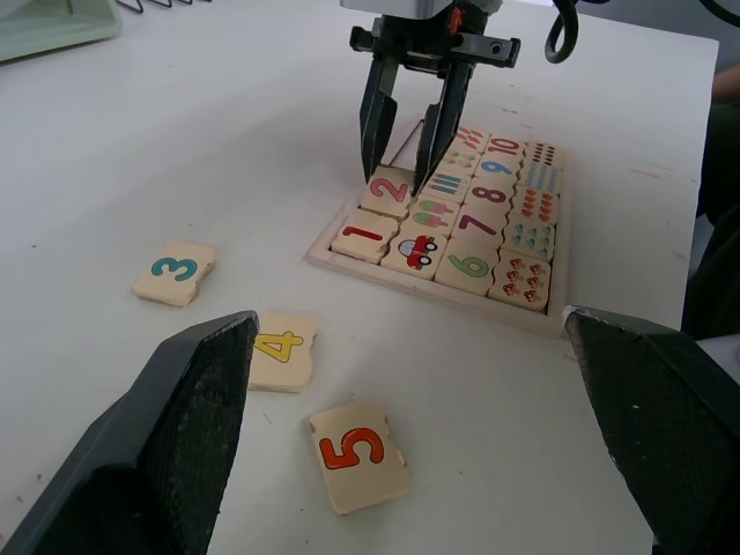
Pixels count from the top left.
the tile at pixel (363,467)/the puzzle board at pixel (464,158) closer to camera - The tile.
distance the puzzle board at pixel (464,158) to the tile at pixel (363,467) - 235 mm.
object width the tile at pixel (363,467) - 26 mm.
